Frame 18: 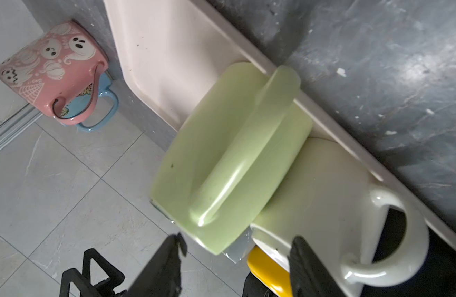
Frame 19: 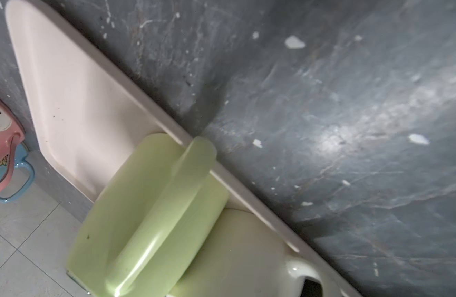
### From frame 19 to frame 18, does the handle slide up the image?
Yes.

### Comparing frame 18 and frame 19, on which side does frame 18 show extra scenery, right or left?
Left.

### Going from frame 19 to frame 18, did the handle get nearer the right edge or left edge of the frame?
Right edge.

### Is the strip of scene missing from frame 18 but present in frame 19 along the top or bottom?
Top.

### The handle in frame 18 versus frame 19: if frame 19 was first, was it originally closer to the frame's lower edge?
Yes.

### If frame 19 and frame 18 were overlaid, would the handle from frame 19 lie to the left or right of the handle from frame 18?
Left.

